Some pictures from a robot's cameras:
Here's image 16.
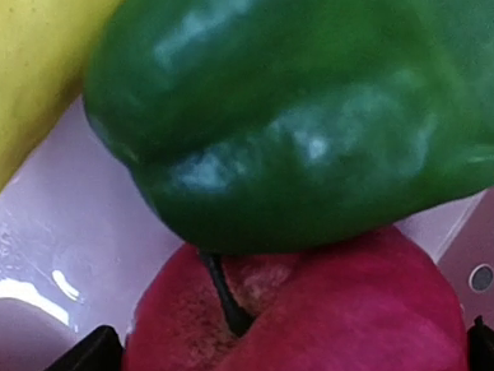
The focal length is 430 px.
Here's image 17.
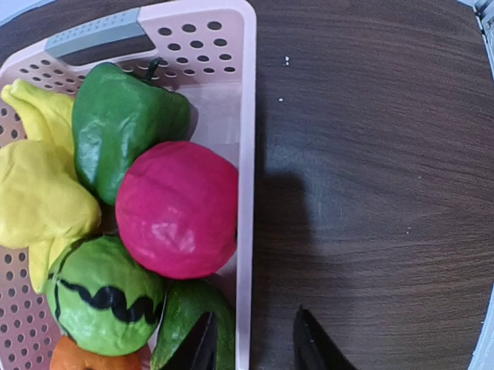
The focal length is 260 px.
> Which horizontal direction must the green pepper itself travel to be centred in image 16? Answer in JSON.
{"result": "left"}
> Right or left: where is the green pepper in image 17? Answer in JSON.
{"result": "left"}
